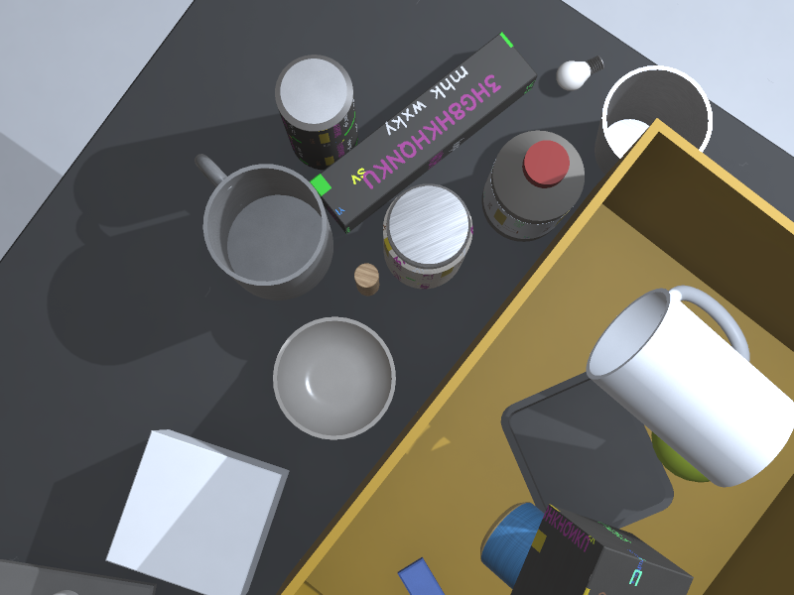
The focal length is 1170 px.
Operator: depth of the cylinder at (366, 279)
(in centimetres)
Robot: approximately 84.8cm
Operator: Of the mug at (693, 384) and the bottle at (532, 185), which one is farther from the camera?
Robot: the bottle
Operator: I'd like the distance from the camera to the box at (197, 515). (in centimetres)
Robot: approximately 82.4cm
Operator: If I drew a straight line from the point at (653, 48) to the mug at (693, 384), how long would it be? (in centimetres)
Robot: approximately 105.5cm
Operator: Say the depth of the point at (323, 178). (in centimetres)
Robot: approximately 87.7cm
